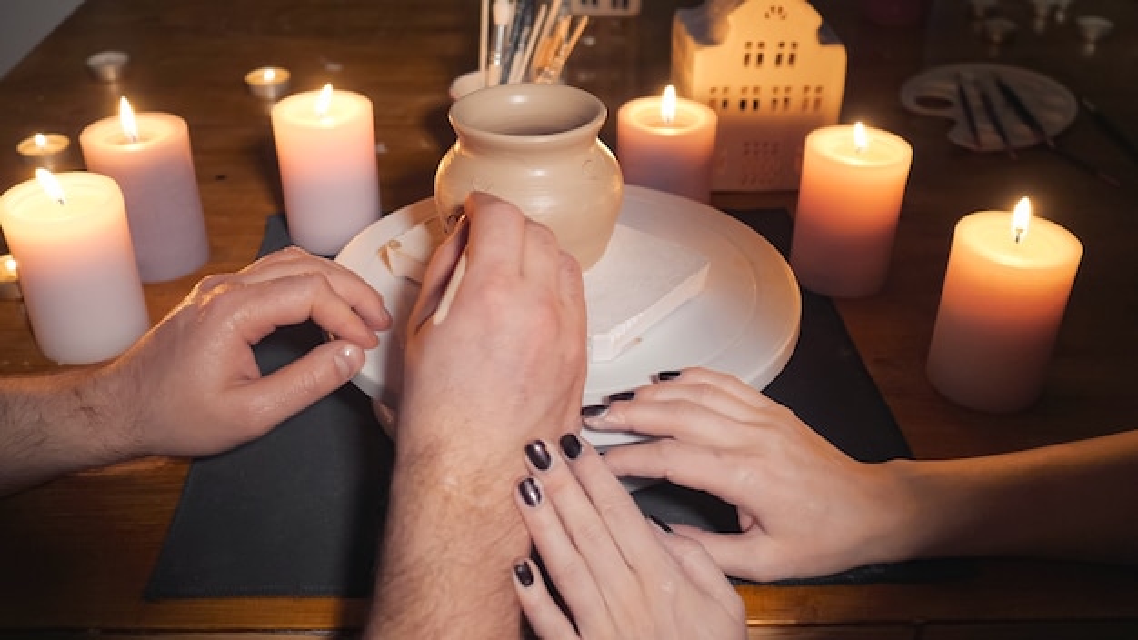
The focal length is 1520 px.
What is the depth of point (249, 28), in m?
1.411
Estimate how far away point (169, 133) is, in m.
0.976
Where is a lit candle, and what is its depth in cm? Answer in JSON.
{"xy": [1000, 308], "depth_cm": 82.8}
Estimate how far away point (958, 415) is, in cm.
84.6
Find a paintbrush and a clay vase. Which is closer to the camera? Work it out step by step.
Paintbrush: at (968, 110), depth ≈ 117.1 cm
Clay vase: at (537, 162), depth ≈ 81.1 cm
Compare the depths: 81.1 < 117.1
Answer: clay vase
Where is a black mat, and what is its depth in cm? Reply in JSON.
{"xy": [344, 471], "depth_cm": 80.5}
